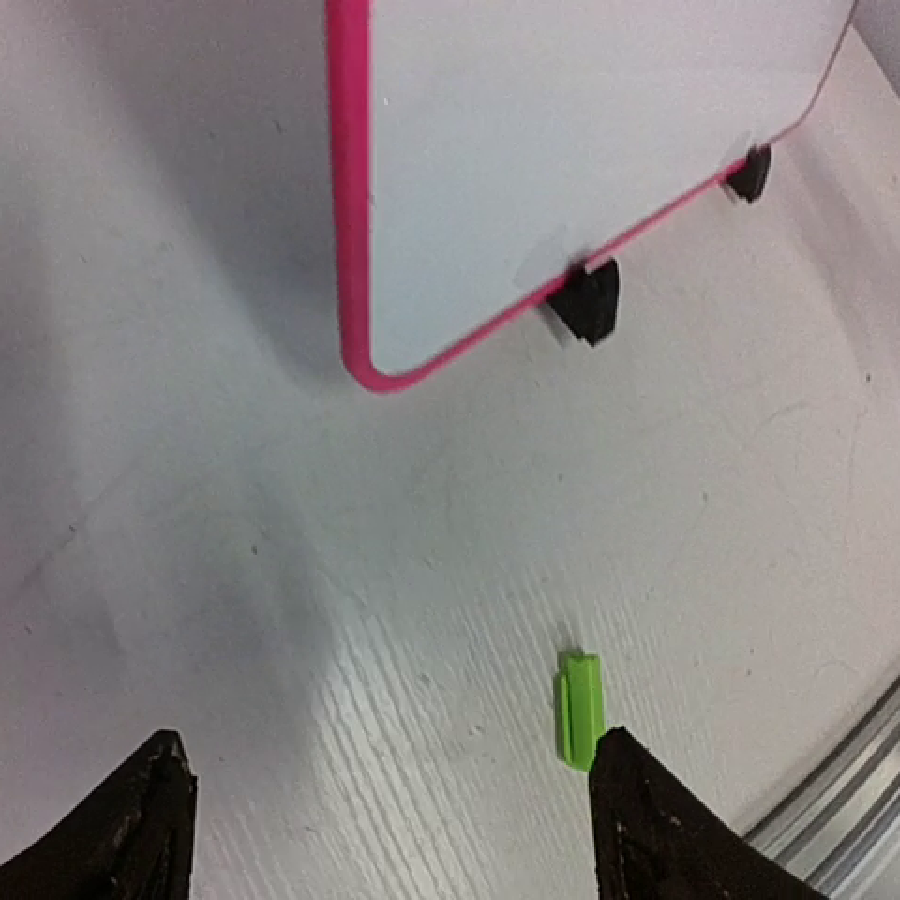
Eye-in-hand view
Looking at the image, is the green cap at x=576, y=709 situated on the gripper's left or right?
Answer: Right for the green cap at x=576, y=709.
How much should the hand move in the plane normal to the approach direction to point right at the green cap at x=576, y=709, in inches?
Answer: The gripper should go 2.3 inches right and 3.1 inches down.
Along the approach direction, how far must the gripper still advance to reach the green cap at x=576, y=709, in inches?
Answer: About 3.0 inches.
